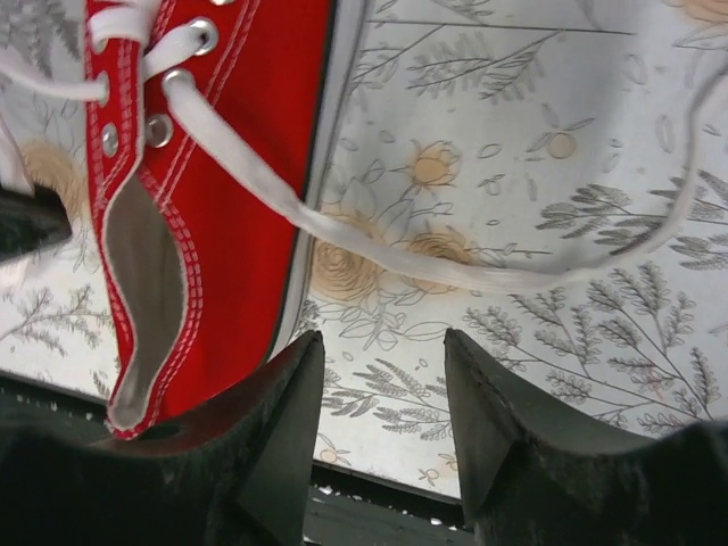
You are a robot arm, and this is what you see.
Depth difference? the point at [588, 385] vs. the point at [595, 115]. (in mm) -> Around 30 mm, I think.
Can you tell me whether the point at [245, 416] or the point at [621, 38] is closer to the camera? -> Closer: the point at [245, 416]
Estimate the real-world distance between the point at [393, 482] and the point at [621, 38]. (in mm) -> Roughly 213 mm in a straight line.
From the point at [588, 385], how far is the point at [595, 115]? (in mm) -> Approximately 108 mm.
Is the point at [393, 482] in front of the point at [273, 158], as seen from the camera? -> Nope
What's the range from the camera to the point at [521, 99]? (in mm) -> Somewhere near 176 mm.
Determine the distance from the point at [273, 158] to the point at [245, 416]. (in mm) -> Roughly 106 mm in a straight line.
